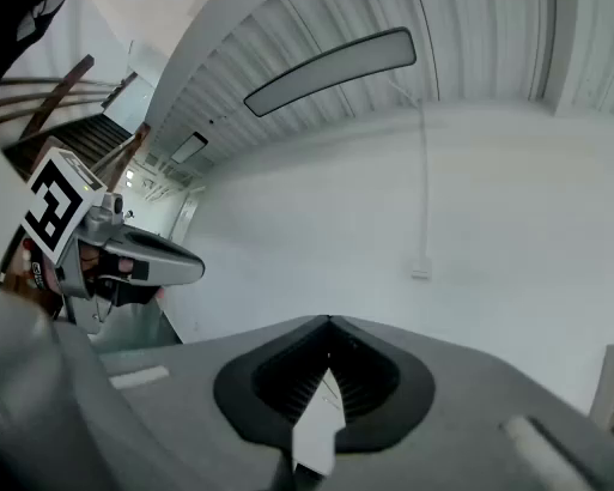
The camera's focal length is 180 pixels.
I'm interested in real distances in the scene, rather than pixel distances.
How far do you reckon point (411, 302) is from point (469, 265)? 31.4 cm
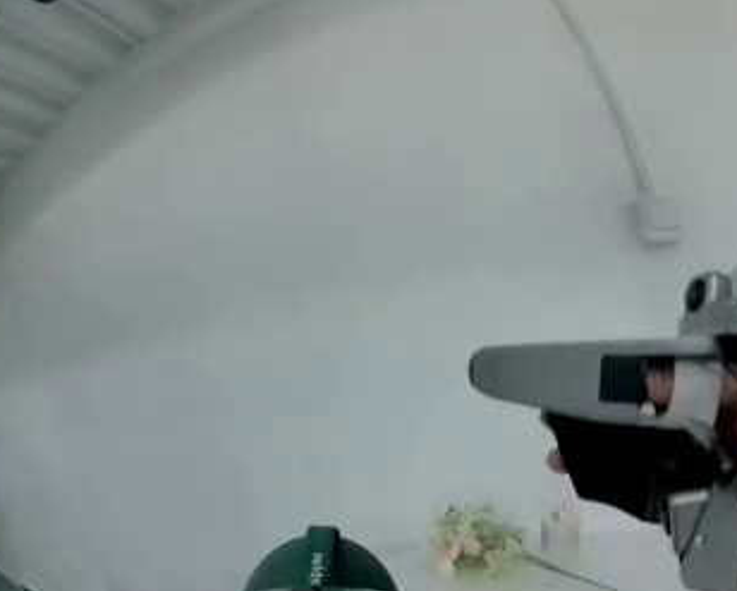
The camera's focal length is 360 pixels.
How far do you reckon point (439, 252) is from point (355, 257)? 17.4 cm
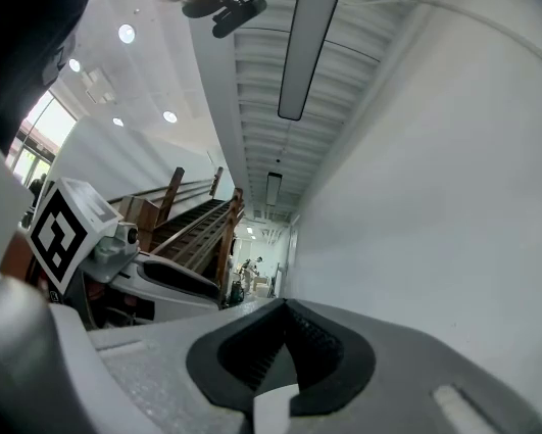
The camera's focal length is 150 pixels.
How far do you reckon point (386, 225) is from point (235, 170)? 214.9 cm
